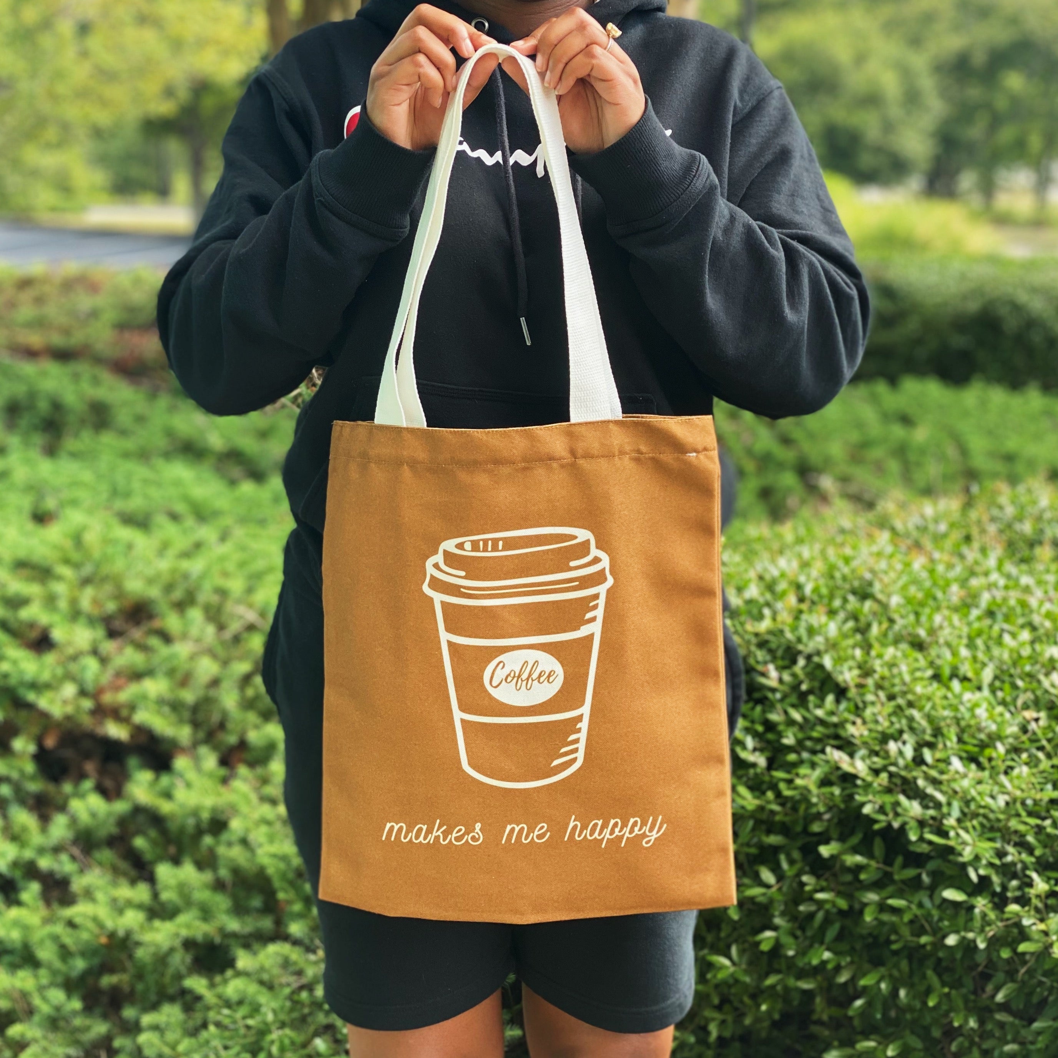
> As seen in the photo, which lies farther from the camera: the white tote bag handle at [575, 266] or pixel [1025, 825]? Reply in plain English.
pixel [1025, 825]
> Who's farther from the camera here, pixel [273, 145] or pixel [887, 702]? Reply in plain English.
Pixel [887, 702] sits farther back.
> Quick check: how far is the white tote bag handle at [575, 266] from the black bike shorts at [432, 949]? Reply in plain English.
Close to 0.57 meters.
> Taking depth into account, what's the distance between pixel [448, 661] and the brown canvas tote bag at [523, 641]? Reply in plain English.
~0.06 meters
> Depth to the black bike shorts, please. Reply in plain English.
About 1.37 meters.
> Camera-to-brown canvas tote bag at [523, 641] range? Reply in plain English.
1.25 meters, roughly.
